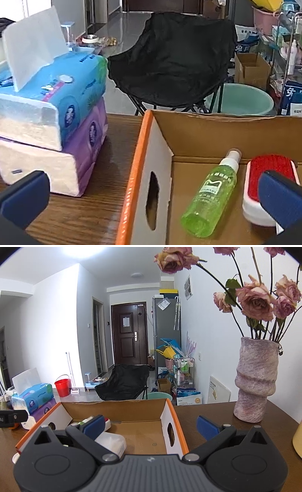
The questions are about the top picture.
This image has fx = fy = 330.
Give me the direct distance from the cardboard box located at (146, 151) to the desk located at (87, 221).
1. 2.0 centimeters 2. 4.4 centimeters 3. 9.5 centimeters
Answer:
3
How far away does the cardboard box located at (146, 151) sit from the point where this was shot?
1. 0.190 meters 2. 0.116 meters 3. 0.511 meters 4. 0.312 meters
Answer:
4
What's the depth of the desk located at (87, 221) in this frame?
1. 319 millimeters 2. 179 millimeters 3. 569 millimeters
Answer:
1
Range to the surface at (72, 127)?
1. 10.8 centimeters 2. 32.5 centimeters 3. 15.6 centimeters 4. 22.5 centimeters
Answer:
2
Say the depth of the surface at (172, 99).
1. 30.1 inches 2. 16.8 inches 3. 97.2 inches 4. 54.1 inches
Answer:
4
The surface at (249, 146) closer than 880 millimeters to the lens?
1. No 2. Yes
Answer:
2
